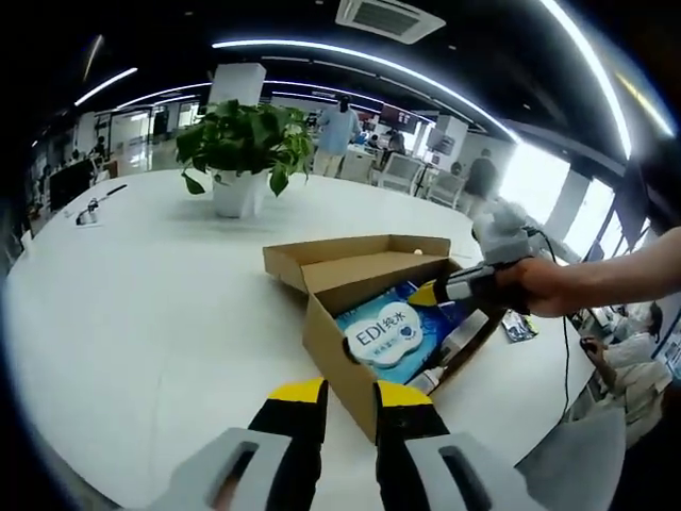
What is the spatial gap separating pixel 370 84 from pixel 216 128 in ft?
18.919

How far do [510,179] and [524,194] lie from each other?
1.727 ft

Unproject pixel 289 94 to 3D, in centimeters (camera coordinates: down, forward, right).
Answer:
(-488.6, 433.4, -162.1)

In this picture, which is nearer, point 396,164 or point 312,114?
point 396,164

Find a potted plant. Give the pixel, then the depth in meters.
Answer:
(248,148), 0.358 meters

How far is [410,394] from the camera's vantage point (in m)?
0.085

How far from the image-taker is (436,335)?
28.4 cm

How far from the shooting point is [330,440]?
19.1cm

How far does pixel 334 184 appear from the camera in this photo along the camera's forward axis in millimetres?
929

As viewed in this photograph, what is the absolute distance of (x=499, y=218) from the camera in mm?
213

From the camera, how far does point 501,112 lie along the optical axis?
2798mm

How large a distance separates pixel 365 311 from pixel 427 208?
905 mm

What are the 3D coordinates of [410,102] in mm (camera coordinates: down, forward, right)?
(-4775, 4600, 1624)

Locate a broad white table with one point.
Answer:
(138, 309)

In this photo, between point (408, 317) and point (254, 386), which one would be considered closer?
point (254, 386)

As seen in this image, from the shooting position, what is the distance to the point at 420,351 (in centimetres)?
26.4

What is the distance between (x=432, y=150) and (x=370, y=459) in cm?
391.1

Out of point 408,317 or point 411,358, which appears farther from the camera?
point 408,317

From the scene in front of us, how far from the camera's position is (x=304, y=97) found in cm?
447.3
